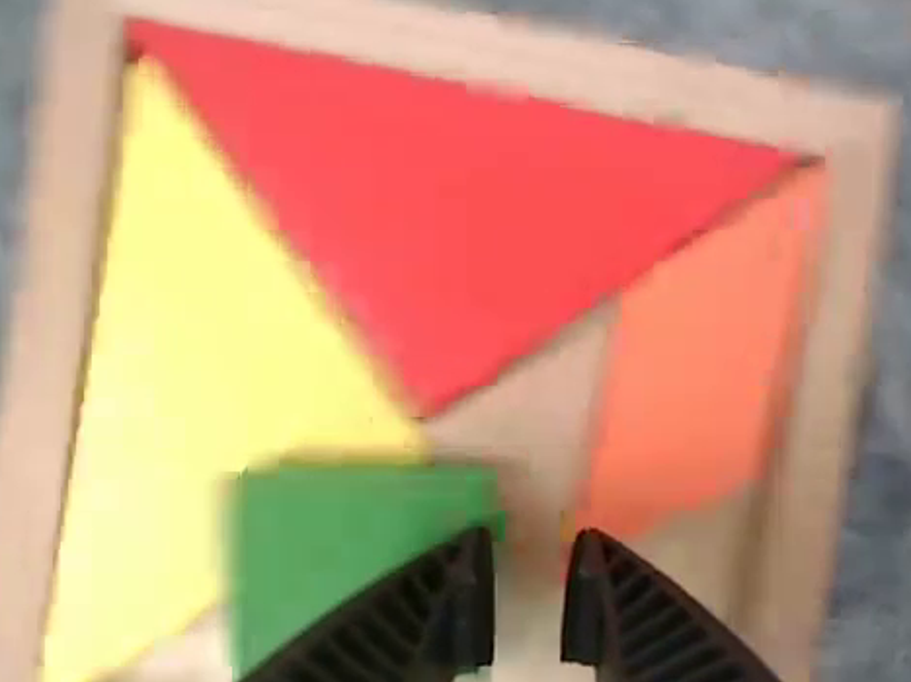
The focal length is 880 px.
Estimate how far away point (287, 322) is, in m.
0.131
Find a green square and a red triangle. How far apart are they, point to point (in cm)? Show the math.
Green square: pixel (334, 542), depth ≈ 12.9 cm
Red triangle: pixel (469, 184), depth ≈ 13.2 cm
Offset across the image ≈ 5.7 cm
Depth offset = 13.2 - 12.9 = 0.3 cm
Total distance = sqrt(offset across the image^2 + depth offset^2) = sqrt(5.7^2 + 0.3^2) = 5.7 cm
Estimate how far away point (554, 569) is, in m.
0.140
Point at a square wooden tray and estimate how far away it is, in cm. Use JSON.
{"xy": [841, 400], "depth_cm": 13.8}
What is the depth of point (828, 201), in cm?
13.6
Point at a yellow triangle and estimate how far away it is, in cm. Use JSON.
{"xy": [198, 357], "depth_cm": 13.1}
